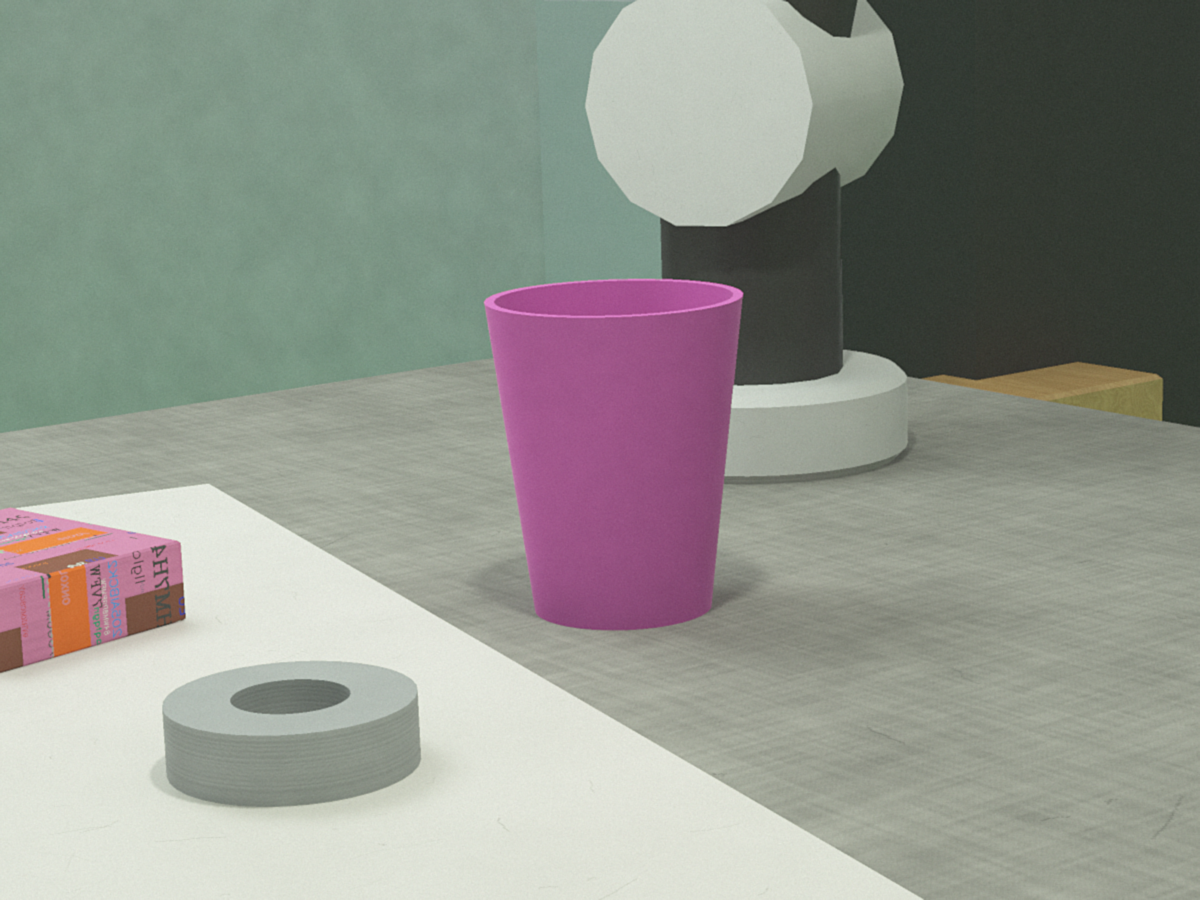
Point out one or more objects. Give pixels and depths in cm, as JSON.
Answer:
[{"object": "cup", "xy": [618, 442], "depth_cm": 80.8}]

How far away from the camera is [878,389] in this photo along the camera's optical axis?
1.042 m

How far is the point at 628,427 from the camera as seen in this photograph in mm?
807

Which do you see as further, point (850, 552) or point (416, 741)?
point (850, 552)

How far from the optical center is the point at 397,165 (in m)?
3.256

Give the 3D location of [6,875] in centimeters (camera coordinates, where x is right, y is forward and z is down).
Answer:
(-14.2, 63.1, 10.2)

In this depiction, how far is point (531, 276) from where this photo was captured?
10.650ft

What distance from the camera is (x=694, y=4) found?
100.5 centimetres

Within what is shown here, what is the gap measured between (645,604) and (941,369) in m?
1.635

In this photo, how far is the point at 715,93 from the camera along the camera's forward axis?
1008mm

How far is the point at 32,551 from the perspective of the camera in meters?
0.841

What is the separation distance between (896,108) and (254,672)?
463mm

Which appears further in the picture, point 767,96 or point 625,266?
point 625,266

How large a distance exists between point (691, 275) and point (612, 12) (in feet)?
5.153

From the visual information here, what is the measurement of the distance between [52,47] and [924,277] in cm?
138.0

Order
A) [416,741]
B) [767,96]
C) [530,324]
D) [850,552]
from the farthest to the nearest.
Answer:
[767,96], [850,552], [530,324], [416,741]

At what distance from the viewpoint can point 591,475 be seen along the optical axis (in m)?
0.813

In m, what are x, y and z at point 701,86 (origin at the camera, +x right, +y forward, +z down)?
(0.039, 1.010, -0.139)
